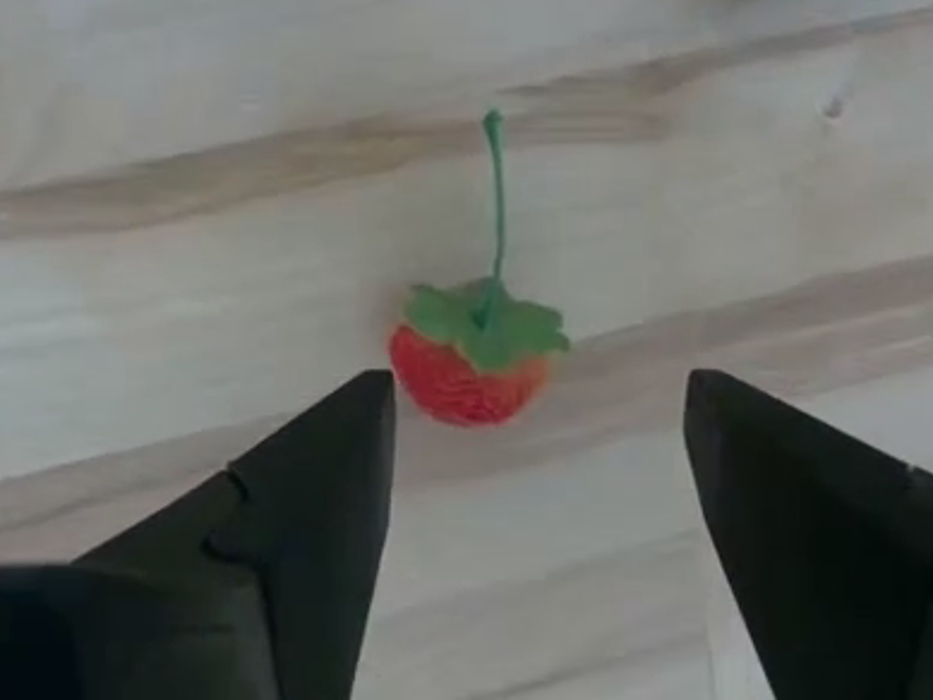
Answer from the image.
**Question:** Relative to my gripper, is the small strawberry near (471, 351) on the left or the right? Tell me briefly.
**Answer:** The small strawberry near (471, 351)? left.

**Question:** what depth is the small strawberry near (471, 351) at
Answer in inches. Tell me briefly.
**Answer:** Depth: 5 inches.

